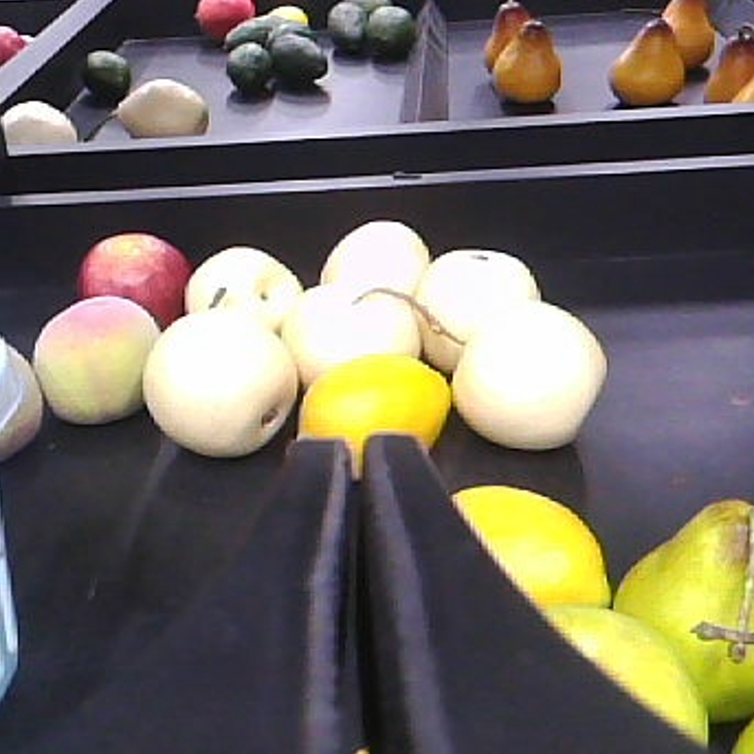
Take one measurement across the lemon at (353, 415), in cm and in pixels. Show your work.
Actual size: about 8.4 cm
Edge pixels: (300, 436), (444, 382)
Size in pixels = sqrt((444 - 300)^2 + (436 - 382)^2) = 154 px
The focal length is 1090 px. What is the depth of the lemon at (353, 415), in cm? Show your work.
Depth = focal length * actual size / size in pixels = 1090 * 8.4 / 154 = 59.5 cm
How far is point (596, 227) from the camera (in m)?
0.817
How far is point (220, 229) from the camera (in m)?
0.822
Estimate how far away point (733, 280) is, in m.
0.780
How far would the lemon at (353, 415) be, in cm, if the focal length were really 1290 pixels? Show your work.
Depth = focal length * actual size / size in pixels = 1290 * 8.4 / 154 = 70.4 cm
